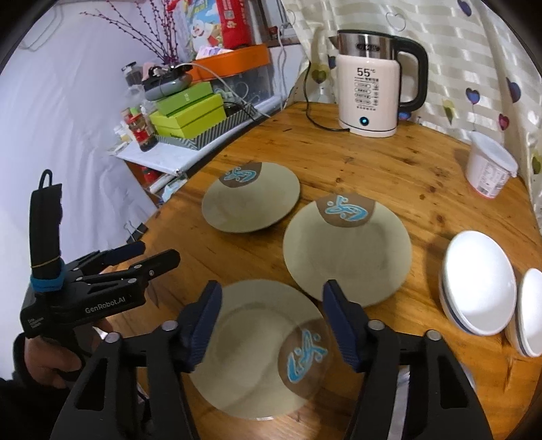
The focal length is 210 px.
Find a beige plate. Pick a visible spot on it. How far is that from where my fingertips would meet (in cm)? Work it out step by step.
Where the fingertips would meet: at (272, 287), depth ≈ 12.9 cm
Beige plate: at (254, 194), depth ≈ 31.6 cm
Ahead = object depth - fingertip depth = 31.6 - 12.9 = 18.7 cm
Right of the fingertips ≈ -2.5 cm
Down from the fingertips ≈ -9.0 cm
Total distance = √(ahead² + right² + down²) = √(18.7² + (-2.5)² + (-9.0)²) = 20.9 cm
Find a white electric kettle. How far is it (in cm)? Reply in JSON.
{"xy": [368, 64], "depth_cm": 26.3}
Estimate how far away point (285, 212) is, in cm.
26.7
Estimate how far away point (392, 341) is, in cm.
6.1
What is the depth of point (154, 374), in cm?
4.8
